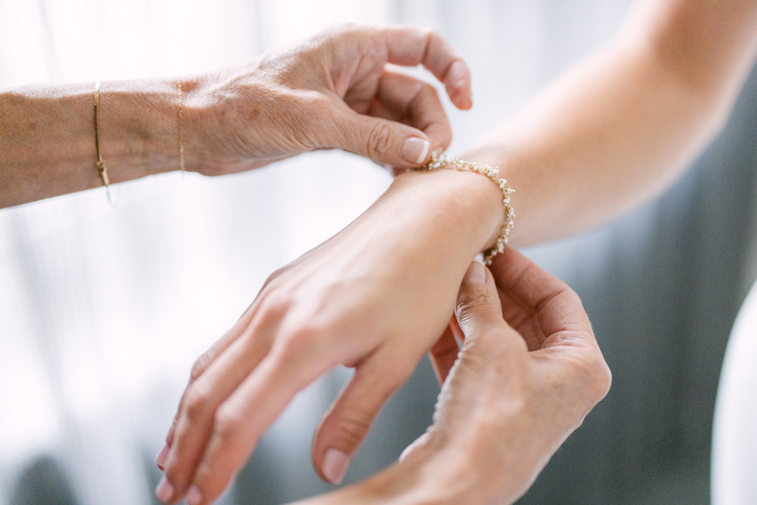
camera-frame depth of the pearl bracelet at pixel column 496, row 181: 33 cm
